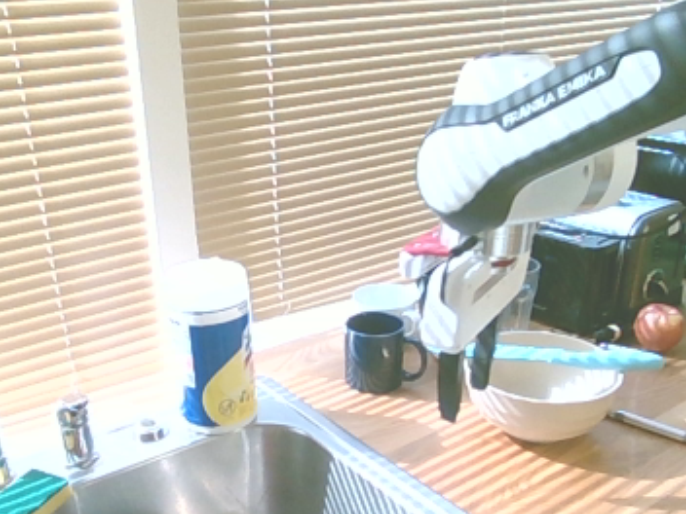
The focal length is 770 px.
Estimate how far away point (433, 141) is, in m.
0.59
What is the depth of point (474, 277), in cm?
69.3
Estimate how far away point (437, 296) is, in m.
0.69
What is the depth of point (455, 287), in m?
0.68
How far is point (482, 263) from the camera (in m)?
0.71
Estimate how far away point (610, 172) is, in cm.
59.9
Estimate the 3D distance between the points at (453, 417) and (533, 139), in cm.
34.4
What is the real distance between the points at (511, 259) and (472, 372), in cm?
16.1
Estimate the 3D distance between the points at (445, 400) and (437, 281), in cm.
14.5
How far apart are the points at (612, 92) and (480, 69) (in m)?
0.22
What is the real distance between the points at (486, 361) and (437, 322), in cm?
16.8
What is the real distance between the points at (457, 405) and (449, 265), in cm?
16.5
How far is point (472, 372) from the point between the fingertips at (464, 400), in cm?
4.3
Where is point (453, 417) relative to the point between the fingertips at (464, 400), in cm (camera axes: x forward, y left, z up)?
-4.0, 2.3, -1.3
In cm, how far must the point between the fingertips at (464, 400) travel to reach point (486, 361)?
5.1
